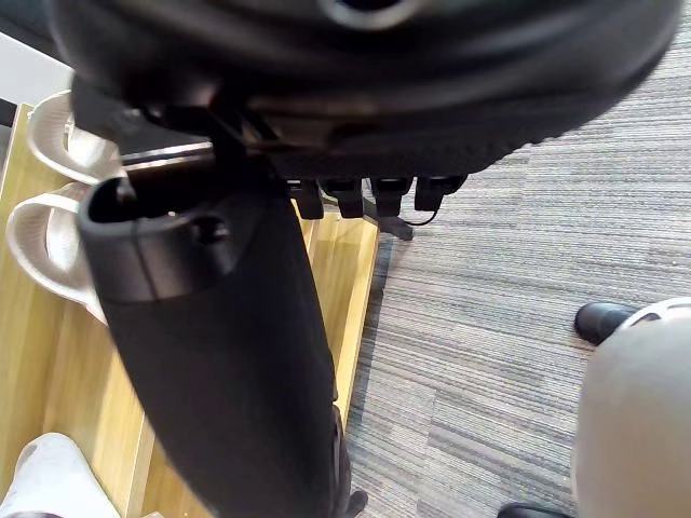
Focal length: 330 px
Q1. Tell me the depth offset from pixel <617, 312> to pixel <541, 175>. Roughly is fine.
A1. 88 mm behind.

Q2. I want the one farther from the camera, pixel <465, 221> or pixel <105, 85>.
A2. Pixel <465, 221> is further.

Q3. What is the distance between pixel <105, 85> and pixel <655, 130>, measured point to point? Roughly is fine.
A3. The distance is about 685 mm.

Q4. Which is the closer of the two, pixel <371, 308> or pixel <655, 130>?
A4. Pretty sure it's pixel <655, 130>.

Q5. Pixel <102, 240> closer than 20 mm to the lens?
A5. no

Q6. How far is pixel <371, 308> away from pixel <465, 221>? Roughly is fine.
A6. Around 259 mm.

